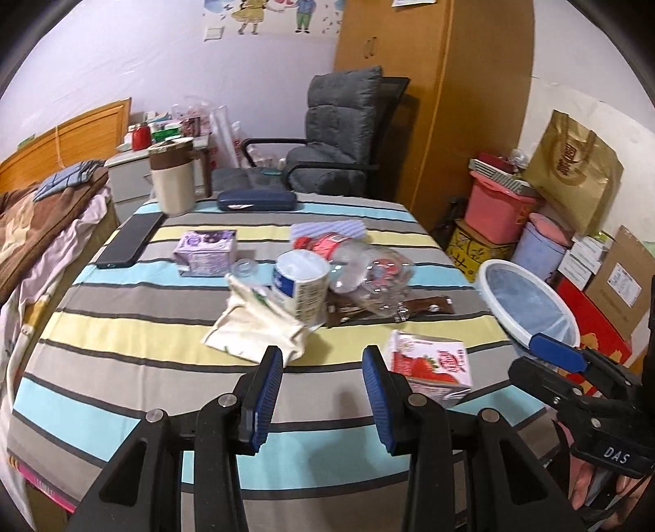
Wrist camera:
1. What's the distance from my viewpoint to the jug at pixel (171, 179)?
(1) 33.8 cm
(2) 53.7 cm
1
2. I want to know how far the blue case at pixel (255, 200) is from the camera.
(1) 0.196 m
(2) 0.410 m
2
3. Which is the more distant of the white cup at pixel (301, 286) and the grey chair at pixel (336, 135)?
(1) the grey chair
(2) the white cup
1
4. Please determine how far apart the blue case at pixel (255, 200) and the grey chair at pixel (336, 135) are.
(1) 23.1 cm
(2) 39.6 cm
2
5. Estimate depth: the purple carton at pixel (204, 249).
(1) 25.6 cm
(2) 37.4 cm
1
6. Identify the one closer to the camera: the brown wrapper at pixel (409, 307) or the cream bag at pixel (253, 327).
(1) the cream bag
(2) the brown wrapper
1
